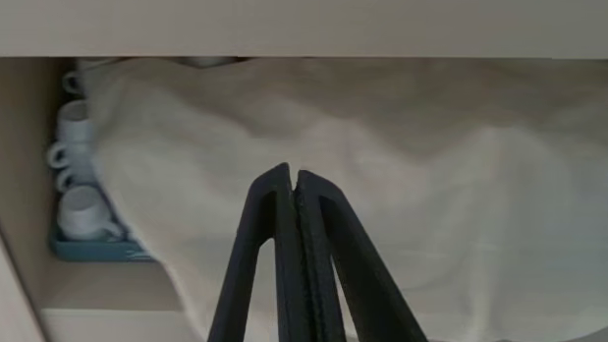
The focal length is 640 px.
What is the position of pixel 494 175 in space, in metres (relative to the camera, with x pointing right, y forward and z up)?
(0.224, 0.788, -0.006)

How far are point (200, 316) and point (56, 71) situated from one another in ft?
1.297

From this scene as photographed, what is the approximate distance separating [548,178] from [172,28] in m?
0.500

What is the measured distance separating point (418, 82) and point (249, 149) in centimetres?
23.5

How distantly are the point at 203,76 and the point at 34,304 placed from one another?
0.373 metres

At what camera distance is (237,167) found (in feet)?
2.617

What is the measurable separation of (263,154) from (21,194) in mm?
302

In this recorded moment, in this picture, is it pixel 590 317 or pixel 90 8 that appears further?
pixel 590 317

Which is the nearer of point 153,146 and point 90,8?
point 90,8

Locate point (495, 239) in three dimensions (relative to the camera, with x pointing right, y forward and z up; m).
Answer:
(0.233, 0.811, -0.085)

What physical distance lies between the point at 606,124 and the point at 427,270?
11.06 inches

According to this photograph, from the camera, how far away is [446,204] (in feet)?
2.624

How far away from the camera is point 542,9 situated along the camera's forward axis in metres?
0.545

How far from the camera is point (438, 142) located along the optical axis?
30.88 inches

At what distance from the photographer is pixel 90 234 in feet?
2.762

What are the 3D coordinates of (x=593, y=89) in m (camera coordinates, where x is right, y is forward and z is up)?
(0.358, 0.846, 0.099)

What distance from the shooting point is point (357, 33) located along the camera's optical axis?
55.2cm

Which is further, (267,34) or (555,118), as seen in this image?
(555,118)

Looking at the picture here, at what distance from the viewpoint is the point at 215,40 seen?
1.808 ft

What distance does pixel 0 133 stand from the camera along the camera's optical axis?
2.281 ft

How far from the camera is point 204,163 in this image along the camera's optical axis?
797mm
